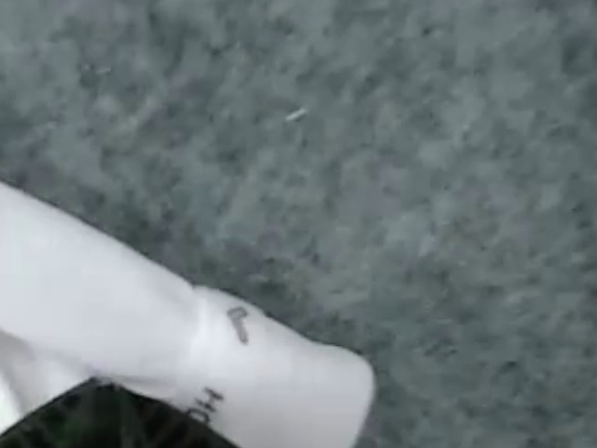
Q1. What's the range from the camera to the spot at <400, 222> (cm)?
A1. 12.7 centimetres

Q2. Distance from camera to the spot at <260, 412>: does it exceed 19 centimetres?
A2. no

Q3. the depth at the spot at <73, 447> (cm)?
A3. 10.7 centimetres

Q4. How far is the spot at <211, 381> located from the spot at <561, 428> (cm)?
A4. 6.1 centimetres

Q5. Which of the spot at <561, 428> and the spot at <283, 73> is at the front, depth-wise?
A5. the spot at <283, 73>

